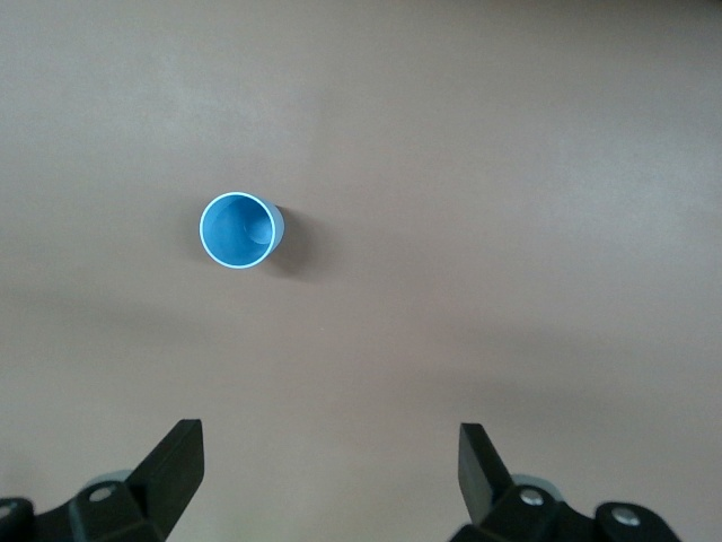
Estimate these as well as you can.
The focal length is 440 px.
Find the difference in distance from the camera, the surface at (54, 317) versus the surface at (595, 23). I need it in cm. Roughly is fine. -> approximately 8 cm
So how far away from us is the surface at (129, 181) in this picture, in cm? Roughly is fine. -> approximately 55 cm
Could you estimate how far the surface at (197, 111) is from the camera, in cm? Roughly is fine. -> approximately 53 cm
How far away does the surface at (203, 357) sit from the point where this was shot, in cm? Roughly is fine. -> approximately 58 cm
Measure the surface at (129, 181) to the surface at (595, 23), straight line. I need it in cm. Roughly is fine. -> approximately 59 cm
